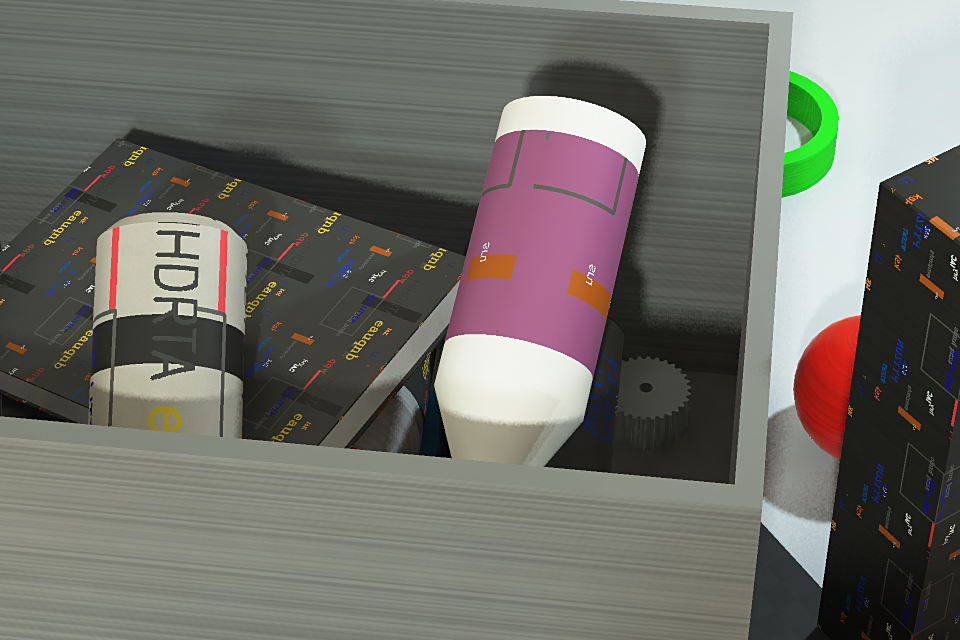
Taking depth into account, what's the distance between the surface at (642, 221) and the gear located at (651, 404)? around 9.0 cm
200 cm: is the gear located at (651, 404) farther than that from the camera? no
Based on this photo, what's the distance between the surface at (781, 434) and the bottle located at (537, 280)? around 28.4 cm
Who is nearer to the camera, the bottle located at (537, 280) or the surface at (781, 434)? the bottle located at (537, 280)
I want to know how far the surface at (549, 256) is from the surface at (438, 358). around 28.4 cm
